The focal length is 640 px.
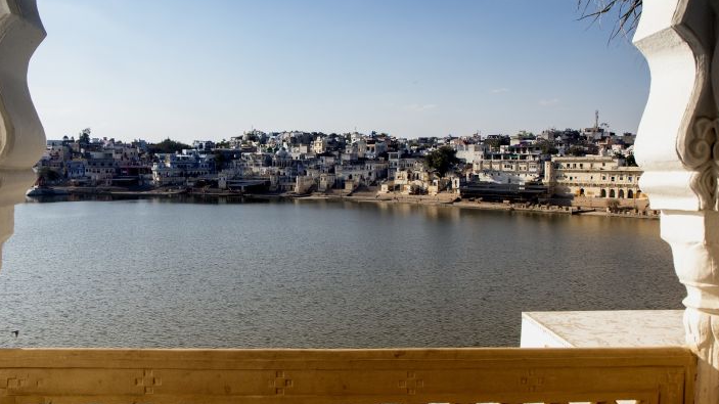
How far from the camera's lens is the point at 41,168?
45473 mm

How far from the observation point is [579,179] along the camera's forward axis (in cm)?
3672

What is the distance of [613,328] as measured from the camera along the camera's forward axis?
374 cm

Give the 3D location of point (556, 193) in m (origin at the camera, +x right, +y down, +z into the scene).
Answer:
(11.37, -0.47, 37.40)

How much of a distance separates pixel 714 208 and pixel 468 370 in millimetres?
613

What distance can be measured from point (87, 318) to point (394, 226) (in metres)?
17.8

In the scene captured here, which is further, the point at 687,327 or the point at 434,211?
the point at 434,211

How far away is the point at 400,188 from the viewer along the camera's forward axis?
4474 cm

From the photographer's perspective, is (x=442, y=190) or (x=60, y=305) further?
(x=442, y=190)

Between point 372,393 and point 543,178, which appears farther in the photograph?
point 543,178

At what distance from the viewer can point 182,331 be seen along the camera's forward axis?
10.8m

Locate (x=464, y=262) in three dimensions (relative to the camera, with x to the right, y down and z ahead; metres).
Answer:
(3.01, 1.72, 18.46)

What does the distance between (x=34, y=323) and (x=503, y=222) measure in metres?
21.7

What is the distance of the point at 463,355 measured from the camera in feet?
4.41

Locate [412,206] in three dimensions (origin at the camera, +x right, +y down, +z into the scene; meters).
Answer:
(3.22, 0.25, 39.13)

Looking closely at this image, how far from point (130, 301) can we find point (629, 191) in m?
28.5

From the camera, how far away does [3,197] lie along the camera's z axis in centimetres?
132

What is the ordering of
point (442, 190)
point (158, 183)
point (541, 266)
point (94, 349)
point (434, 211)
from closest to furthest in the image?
point (94, 349), point (541, 266), point (434, 211), point (442, 190), point (158, 183)

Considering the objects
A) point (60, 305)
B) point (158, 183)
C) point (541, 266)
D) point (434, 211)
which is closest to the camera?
point (60, 305)

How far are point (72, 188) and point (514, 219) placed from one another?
32.4 meters

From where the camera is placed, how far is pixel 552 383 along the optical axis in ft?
4.50

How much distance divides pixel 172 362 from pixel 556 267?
17.4m

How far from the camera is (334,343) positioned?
9.89 meters
